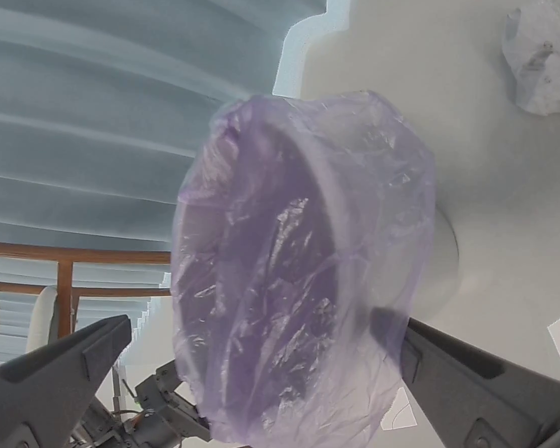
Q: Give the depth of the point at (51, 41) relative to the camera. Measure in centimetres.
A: 29.4 cm or so.
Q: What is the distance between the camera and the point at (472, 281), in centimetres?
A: Somewhere near 25.2 cm.
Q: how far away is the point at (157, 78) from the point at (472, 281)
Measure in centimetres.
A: Somewhere around 62.4 cm.
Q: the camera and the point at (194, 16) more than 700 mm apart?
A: No.
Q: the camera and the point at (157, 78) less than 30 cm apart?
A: No.
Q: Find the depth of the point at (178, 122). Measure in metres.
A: It's roughly 0.513 m from the lens.
